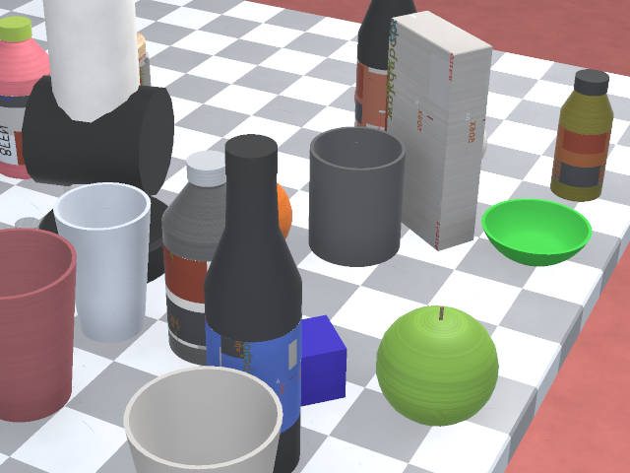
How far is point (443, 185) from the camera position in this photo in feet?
3.22

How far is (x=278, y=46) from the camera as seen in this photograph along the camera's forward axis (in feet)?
4.60

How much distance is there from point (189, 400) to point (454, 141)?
35.8 cm

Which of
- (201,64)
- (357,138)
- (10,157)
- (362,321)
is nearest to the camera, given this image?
(362,321)

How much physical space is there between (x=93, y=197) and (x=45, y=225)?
10.2cm

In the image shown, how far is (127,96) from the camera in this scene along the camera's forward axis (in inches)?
35.50

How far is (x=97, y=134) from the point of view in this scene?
0.90 m

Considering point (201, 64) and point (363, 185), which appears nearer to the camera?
point (363, 185)

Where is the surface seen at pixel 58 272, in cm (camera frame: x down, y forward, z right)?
(2.5, 82.3, -17.9)

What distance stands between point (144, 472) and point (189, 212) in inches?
8.69

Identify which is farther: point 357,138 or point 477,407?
point 357,138

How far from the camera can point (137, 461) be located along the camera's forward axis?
66.1 centimetres

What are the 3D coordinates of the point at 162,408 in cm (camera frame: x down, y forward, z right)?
(10.3, 71.0, -9.1)

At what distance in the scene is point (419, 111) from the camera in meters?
0.98

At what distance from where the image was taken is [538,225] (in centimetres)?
103.8

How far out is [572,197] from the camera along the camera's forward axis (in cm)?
109.3

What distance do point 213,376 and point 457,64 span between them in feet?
1.15
